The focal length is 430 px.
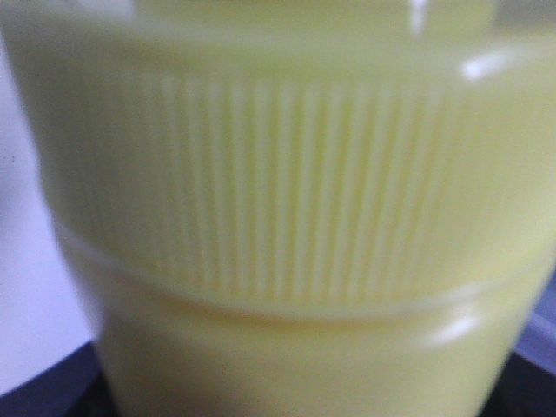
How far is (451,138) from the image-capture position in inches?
6.38

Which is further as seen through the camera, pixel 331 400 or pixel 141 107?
pixel 141 107

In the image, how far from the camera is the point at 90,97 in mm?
139

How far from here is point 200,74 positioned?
0.15m

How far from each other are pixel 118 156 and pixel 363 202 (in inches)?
2.59

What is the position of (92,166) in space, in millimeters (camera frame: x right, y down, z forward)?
(-46, -8, 108)

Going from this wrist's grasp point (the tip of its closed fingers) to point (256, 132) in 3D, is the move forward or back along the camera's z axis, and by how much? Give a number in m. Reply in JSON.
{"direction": "forward", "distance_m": 0.026}

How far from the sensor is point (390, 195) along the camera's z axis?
12.3cm

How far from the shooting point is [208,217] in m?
0.09

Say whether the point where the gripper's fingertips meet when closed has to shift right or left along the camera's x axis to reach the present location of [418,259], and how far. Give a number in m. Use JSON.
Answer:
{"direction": "right", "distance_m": 0.042}

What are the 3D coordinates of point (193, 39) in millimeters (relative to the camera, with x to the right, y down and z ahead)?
(-31, -61, 164)

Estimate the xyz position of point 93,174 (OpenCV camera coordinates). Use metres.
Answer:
(-0.045, -0.006, 0.106)

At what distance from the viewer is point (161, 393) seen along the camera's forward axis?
6.7cm

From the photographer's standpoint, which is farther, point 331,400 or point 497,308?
point 497,308

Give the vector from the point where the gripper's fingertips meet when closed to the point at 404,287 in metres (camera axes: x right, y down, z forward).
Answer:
(0.033, -0.007, 0.005)

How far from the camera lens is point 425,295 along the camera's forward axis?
12.4 centimetres

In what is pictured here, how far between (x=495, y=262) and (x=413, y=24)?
0.395ft

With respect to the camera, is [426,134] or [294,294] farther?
[426,134]

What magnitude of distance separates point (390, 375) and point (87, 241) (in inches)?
2.89

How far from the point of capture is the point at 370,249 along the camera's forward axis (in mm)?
114

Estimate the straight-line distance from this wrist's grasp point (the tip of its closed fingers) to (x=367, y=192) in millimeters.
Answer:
41

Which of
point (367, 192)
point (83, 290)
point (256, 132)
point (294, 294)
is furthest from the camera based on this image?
point (256, 132)

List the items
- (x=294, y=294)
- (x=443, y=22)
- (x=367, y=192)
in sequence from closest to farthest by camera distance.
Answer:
(x=294, y=294) < (x=367, y=192) < (x=443, y=22)

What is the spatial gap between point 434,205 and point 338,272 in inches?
2.07

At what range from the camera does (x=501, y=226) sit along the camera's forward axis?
8.14 inches

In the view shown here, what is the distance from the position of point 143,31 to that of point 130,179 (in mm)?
70
